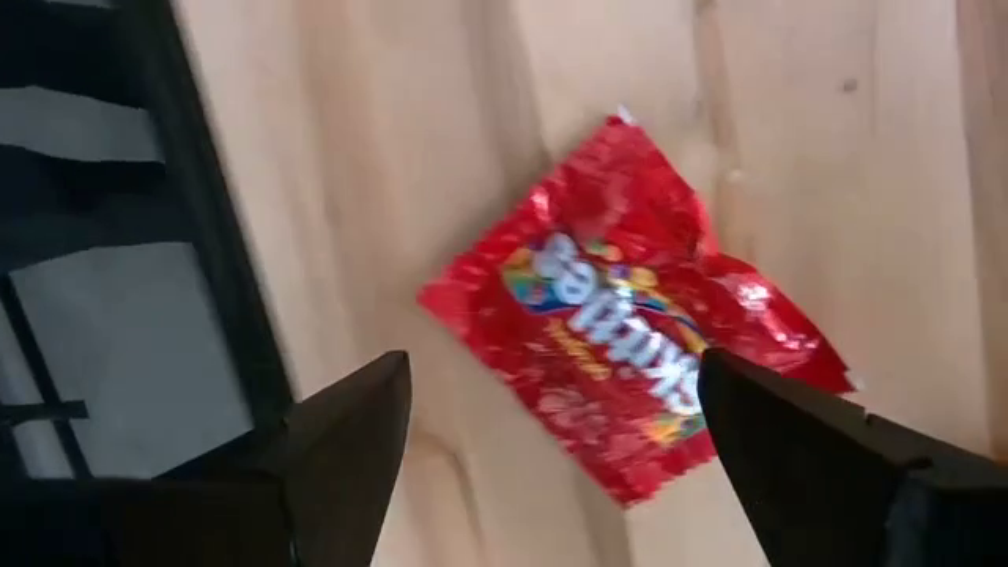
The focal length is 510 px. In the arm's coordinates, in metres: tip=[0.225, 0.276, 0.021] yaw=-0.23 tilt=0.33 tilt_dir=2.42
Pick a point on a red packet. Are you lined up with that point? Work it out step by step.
Red packet: pixel (632, 370)
Spot straight below the gripper: (582, 336)
Offset right in the picture ≈ 0.012 m
Offset up in the picture ≈ -0.008 m
Picture right, in the arm's axes = (cos(yaw), sin(yaw)) = (cos(-0.23), sin(-0.23)) = (0.974, -0.228)
Picture up, in the arm's axes = (-sin(yaw), cos(yaw)) = (0.228, 0.974)
Move = offset right × picture right + offset up × picture up = 0.012 × (0.974, -0.228) + (-0.008) × (0.228, 0.974) = (0.010, -0.011) m
New position = tip + move = (0.225, 0.276) + (0.010, -0.011) = (0.235, 0.265) m
Distance to move = √(0.010² + (-0.011)²) = 0.015 m
Lined up (within 0.02 m)? 0.015 < 0.02, so yes
